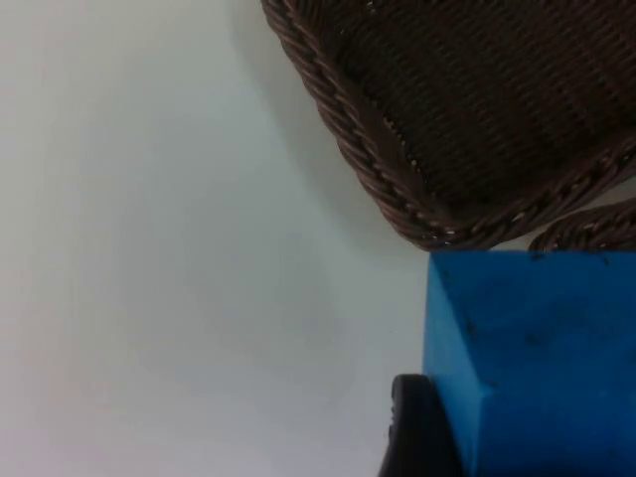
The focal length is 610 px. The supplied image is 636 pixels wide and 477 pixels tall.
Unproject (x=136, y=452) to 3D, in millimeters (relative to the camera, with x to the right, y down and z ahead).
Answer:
(-96, 105, 319)

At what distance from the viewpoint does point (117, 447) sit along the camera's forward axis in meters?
0.320

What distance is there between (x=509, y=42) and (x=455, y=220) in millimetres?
138

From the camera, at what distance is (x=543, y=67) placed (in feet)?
1.103

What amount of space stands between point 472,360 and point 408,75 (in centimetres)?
28.4

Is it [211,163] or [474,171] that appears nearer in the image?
[474,171]

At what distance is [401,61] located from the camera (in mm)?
345

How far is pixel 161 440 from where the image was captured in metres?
0.319

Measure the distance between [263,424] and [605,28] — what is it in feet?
0.934

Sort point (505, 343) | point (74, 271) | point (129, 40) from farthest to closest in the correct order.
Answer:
point (129, 40) > point (74, 271) > point (505, 343)

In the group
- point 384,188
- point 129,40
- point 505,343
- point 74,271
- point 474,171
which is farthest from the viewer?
point 129,40

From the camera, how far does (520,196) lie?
27.4 centimetres

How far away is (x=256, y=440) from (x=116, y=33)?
0.262m

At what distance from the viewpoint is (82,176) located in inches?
14.24

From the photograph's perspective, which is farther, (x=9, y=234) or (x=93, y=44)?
(x=93, y=44)

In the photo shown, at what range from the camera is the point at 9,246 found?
13.93 inches

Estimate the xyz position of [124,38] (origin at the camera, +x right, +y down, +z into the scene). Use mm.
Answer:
(-123, -132, 384)

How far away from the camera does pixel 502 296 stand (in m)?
0.096

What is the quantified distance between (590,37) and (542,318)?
303mm

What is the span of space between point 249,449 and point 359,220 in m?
0.135

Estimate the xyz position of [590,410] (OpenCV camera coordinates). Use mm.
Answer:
(35, 21, 80)

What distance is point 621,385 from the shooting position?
0.080 meters

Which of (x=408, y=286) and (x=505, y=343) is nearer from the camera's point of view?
(x=505, y=343)
